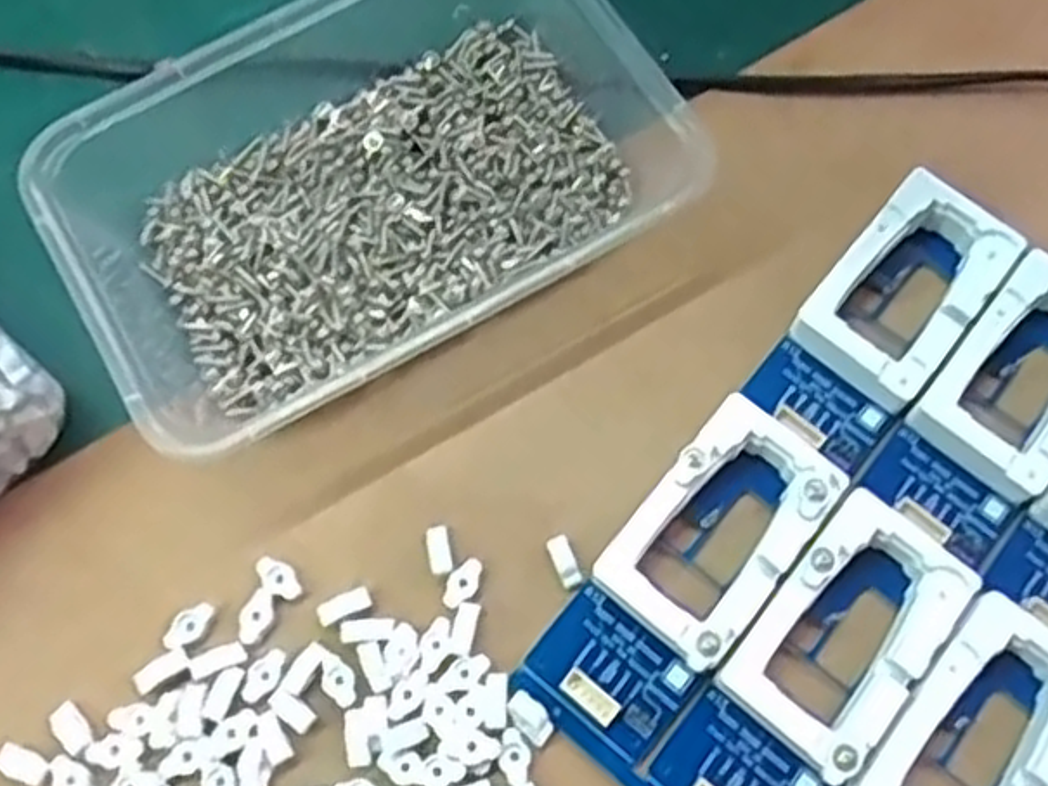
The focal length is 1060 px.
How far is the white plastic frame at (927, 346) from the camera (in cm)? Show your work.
Edges: (971, 200), (839, 377)
True size ≈ 6.4 cm
Size in the image = √((971 - 839)² + (377 - 200)²) = 221 px
Distance from the camera = focal length × true size / size in the image = 1060 × 6.4 / 221 = 30.7 cm
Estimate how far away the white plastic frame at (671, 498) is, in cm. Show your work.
Edges: (795, 433), (644, 627)
True size ≈ 6.5 cm
Size in the image = √((795 - 644)² + (627 - 433)²) = 246 px
Distance from the camera = focal length × true size / size in the image = 1060 × 6.5 / 246 = 28.0 cm
